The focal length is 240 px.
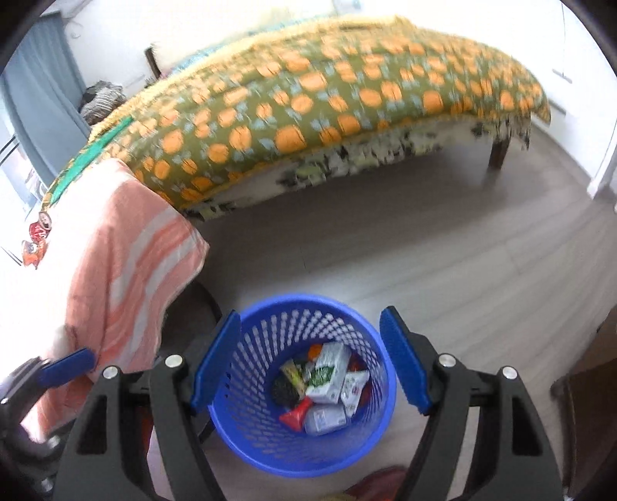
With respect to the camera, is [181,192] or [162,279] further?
[181,192]

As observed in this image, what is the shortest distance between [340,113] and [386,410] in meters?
0.45

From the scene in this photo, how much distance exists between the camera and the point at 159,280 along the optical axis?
1.180 feet

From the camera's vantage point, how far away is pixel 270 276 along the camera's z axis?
0.65m

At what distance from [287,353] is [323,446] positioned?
0.21 m

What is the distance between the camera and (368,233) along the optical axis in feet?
2.16

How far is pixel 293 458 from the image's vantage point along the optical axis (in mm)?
245

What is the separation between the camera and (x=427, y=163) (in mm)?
767

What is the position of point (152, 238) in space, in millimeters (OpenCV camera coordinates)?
(-264, -29, 340)

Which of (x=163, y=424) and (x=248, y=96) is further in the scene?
(x=248, y=96)

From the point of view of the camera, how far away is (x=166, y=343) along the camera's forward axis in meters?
0.59

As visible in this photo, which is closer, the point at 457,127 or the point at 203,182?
the point at 203,182

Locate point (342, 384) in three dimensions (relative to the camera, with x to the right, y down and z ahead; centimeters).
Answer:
(6.4, 23.7, 38.9)

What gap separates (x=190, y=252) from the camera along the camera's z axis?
445mm

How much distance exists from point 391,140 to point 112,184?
586 millimetres

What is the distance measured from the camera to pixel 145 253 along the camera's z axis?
316 mm

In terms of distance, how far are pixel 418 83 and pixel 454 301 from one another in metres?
0.50
